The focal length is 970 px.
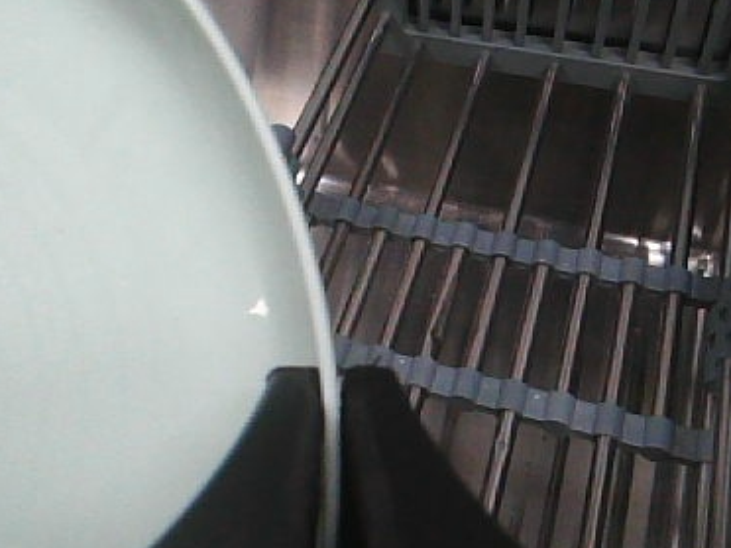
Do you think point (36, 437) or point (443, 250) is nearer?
point (36, 437)

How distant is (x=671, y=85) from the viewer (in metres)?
0.450

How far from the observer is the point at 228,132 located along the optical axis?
14.7 centimetres

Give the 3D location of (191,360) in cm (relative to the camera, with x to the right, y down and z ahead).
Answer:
(-2.6, 1.3, 14.6)

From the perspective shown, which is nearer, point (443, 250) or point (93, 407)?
point (93, 407)

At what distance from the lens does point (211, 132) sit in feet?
0.487

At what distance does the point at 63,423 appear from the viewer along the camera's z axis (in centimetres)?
15.0

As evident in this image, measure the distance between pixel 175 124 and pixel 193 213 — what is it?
1.4 cm

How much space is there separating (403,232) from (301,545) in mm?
336

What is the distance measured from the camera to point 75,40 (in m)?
0.154

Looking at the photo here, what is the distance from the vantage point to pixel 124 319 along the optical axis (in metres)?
0.149

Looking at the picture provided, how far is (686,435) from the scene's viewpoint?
1.168 feet

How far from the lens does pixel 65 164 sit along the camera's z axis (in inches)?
6.02

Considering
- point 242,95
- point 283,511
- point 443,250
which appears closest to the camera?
point 283,511

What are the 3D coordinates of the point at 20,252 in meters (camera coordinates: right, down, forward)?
(-0.054, -0.003, 0.153)

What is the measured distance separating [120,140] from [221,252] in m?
0.025

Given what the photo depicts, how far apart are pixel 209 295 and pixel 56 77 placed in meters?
0.045

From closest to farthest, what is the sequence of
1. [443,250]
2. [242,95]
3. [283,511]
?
[283,511], [242,95], [443,250]

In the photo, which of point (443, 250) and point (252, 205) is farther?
point (443, 250)

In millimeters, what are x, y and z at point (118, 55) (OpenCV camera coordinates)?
(-39, -35, 152)

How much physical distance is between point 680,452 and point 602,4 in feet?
0.664

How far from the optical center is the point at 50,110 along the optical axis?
15.4 centimetres

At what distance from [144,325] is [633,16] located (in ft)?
1.149
